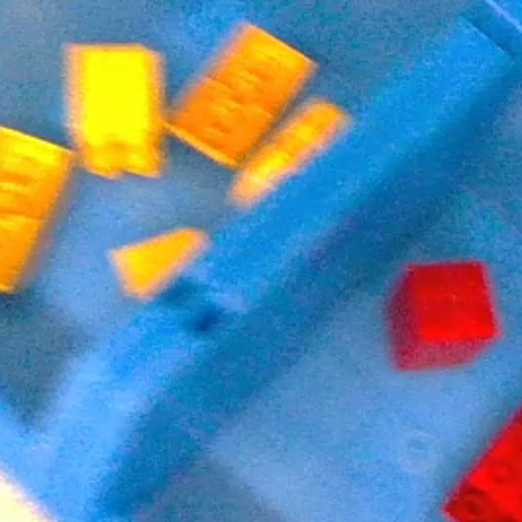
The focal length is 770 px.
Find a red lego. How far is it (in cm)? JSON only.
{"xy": [444, 324], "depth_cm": 29.0}
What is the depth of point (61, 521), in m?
0.232
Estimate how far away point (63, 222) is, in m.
0.319
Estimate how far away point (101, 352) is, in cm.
19.5
